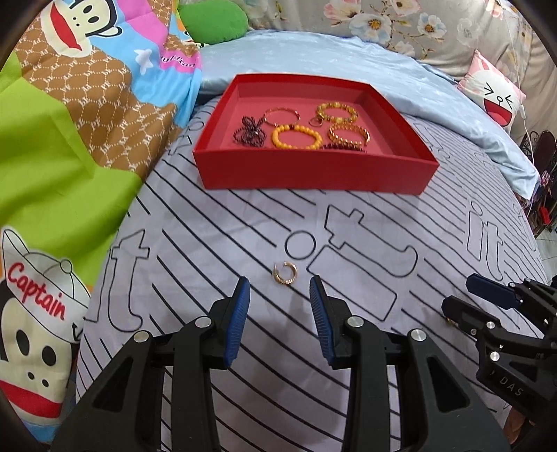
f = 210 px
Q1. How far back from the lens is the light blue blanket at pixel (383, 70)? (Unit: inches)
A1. 17.5

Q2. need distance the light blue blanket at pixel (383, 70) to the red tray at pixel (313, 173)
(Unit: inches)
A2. 21.8

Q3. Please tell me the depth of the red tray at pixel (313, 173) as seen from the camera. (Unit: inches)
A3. 7.3

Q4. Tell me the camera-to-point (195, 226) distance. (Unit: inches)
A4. 7.1

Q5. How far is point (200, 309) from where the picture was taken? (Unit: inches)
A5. 5.5

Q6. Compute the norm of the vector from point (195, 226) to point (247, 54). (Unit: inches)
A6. 20.1

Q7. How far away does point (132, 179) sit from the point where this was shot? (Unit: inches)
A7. 8.2

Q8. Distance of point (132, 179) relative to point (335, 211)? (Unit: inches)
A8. 9.0

